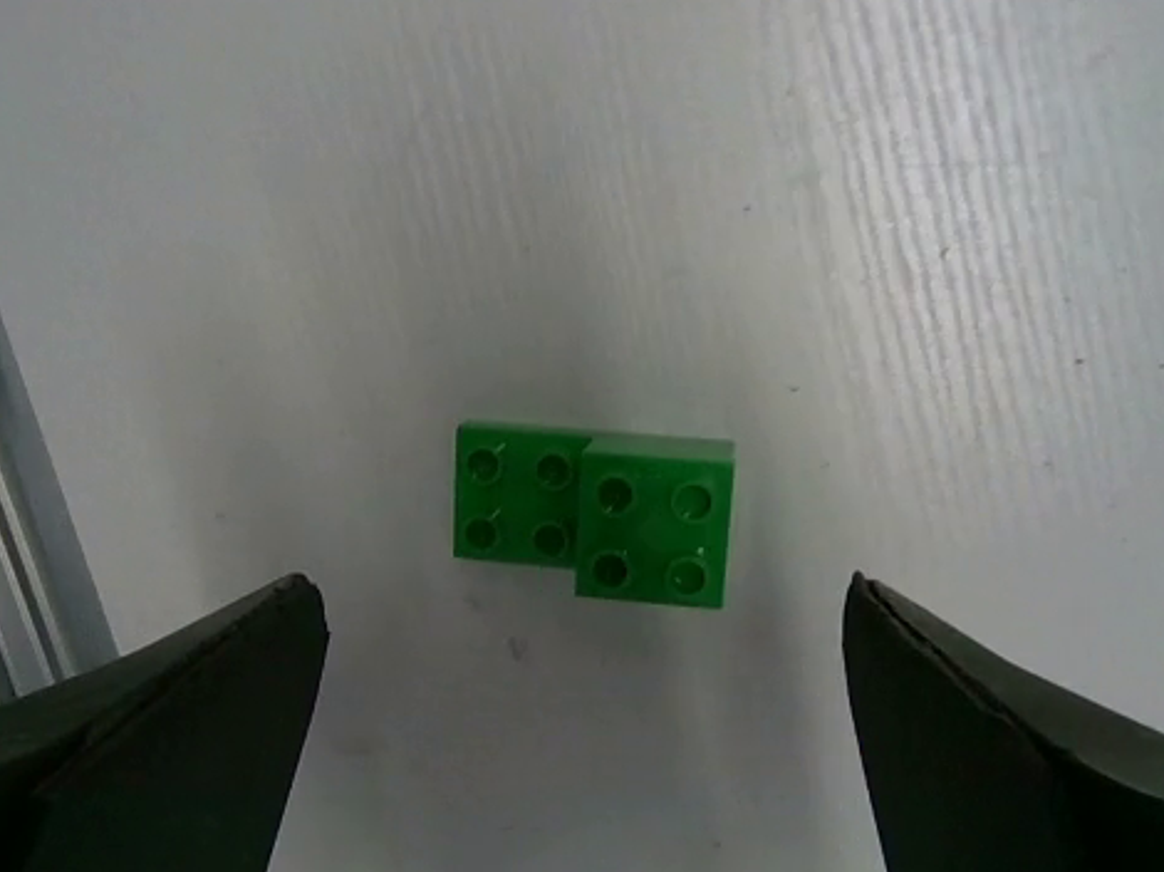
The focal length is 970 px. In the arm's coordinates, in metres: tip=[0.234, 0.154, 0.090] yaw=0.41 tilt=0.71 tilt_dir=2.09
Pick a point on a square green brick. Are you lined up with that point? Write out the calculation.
Square green brick: at (657, 491)
Where the gripper would land, going straight down: (614, 529)
Offset right in the picture: about 0.009 m
Offset up in the picture: about 0.008 m
Picture right, in the arm's axes = (cos(yaw), sin(yaw)) = (cos(0.41), sin(0.41)) = (0.917, 0.399)
Picture up, in the arm's axes = (-sin(yaw), cos(yaw)) = (-0.399, 0.917)
Move = offset right * picture right + offset up * picture up = 0.009 * (0.917, 0.399) + 0.008 * (-0.399, 0.917) = (0.005, 0.011) m
Goal = tip + move = (0.234, 0.154) + (0.005, 0.011) = (0.239, 0.165) m
Distance to move = sqrt(0.005^2 + 0.011^2) = 0.012 m
Lined up (within 0.02 m)? 0.012 < 0.02, so yes
